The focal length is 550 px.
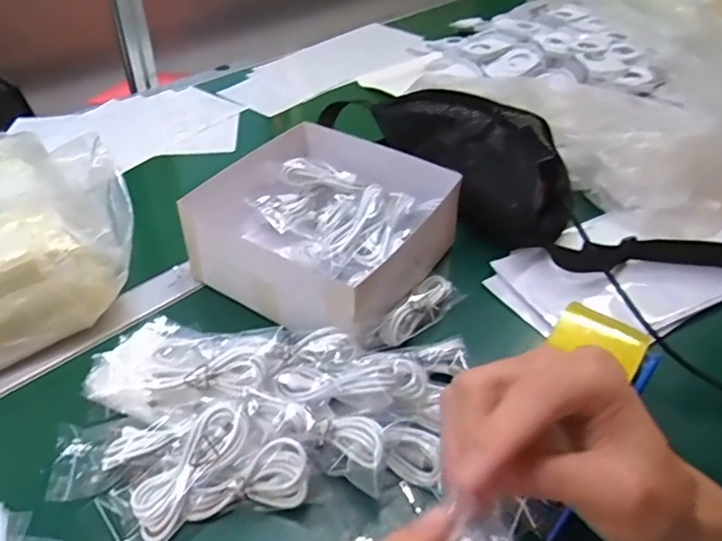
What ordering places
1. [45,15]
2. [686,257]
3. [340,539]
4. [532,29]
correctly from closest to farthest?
[340,539] < [686,257] < [532,29] < [45,15]

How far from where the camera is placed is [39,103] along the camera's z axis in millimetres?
1264

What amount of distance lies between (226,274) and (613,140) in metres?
0.475

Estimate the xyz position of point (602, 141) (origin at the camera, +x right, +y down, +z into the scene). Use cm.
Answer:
(28.7, -15.6, 67.3)

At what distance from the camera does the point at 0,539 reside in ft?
1.215

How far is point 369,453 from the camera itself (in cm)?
38.7

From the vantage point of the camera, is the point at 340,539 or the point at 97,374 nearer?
the point at 340,539

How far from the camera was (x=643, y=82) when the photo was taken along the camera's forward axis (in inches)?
30.61

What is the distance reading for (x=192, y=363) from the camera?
455 millimetres

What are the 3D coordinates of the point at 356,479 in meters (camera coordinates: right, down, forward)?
(-0.004, 0.145, 0.399)

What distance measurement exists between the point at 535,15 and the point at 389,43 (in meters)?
0.273

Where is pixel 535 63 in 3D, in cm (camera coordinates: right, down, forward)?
(25.7, -31.0, 82.0)

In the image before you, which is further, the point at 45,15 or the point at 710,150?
the point at 45,15

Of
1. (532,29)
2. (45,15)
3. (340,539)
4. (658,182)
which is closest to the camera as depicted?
(340,539)

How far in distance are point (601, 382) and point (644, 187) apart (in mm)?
491

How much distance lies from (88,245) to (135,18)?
0.557m

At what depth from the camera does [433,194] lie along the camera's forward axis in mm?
579

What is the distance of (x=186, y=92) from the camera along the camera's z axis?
34.91 inches

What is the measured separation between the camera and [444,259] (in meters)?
0.607

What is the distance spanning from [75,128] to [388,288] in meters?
0.589

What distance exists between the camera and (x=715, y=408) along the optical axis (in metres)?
0.480

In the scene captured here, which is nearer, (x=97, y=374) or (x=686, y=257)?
(x=97, y=374)

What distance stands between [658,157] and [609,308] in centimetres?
23.5
